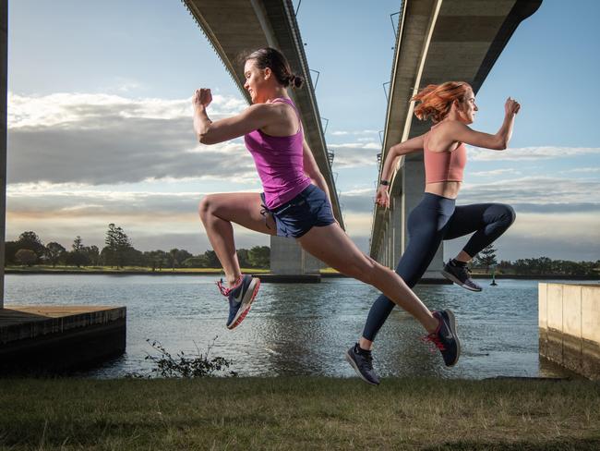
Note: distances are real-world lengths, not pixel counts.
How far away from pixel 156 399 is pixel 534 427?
17.2 ft

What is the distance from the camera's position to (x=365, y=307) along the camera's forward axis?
59.2 metres

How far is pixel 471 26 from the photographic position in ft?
85.0

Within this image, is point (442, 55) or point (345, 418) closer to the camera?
point (345, 418)

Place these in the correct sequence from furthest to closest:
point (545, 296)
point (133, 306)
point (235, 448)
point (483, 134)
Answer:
point (133, 306) → point (545, 296) → point (235, 448) → point (483, 134)

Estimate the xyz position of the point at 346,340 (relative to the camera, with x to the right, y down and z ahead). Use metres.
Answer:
(2.07, 5.11, 32.09)

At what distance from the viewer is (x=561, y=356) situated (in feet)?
77.9

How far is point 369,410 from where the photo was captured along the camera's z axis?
959 cm

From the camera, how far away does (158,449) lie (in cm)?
746

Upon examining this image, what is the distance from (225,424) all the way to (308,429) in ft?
3.30

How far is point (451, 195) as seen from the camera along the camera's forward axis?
11.2ft

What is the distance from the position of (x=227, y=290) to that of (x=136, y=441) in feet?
16.4

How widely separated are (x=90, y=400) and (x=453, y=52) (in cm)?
2189

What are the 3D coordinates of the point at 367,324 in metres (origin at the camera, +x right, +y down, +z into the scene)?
(0.34, 0.50, 3.62)

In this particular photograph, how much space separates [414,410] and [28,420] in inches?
194

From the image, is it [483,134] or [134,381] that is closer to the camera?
[483,134]

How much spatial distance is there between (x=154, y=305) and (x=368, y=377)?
64.9m

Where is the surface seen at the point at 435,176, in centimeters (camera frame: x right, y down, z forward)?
(63, -23, 339)

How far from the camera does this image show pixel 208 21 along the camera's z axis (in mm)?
26547

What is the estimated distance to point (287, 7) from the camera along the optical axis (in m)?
28.1

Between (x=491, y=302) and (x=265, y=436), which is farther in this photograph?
(x=491, y=302)

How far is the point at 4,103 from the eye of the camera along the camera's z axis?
19.9 meters

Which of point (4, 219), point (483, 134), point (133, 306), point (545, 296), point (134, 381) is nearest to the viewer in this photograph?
point (483, 134)
